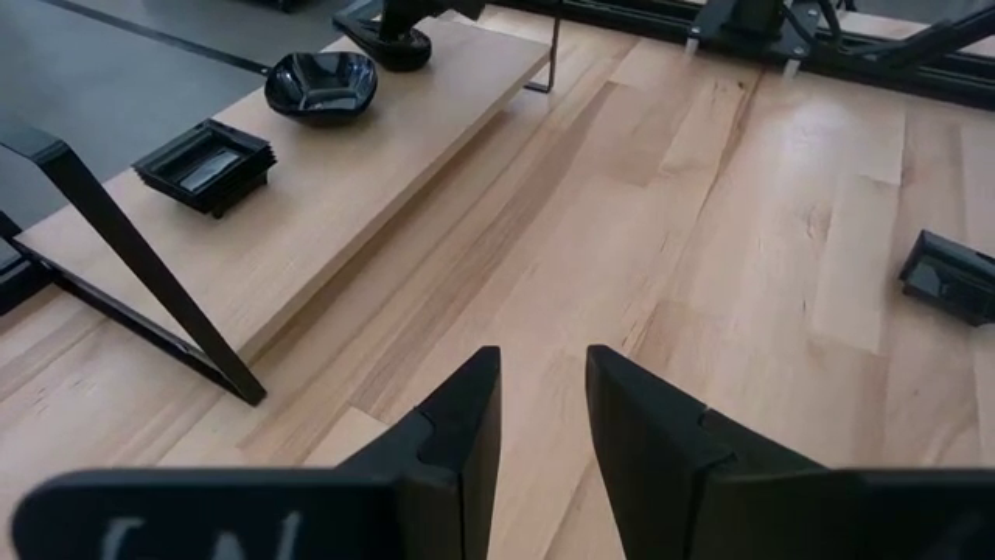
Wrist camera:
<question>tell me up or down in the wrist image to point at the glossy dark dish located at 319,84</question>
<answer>up</answer>
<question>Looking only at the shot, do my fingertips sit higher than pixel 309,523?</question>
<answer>yes</answer>
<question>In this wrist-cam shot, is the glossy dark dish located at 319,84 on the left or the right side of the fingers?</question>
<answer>left</answer>
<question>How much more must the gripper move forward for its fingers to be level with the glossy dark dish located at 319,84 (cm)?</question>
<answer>about 32.5 centimetres</answer>
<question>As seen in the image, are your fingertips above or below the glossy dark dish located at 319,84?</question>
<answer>below</answer>
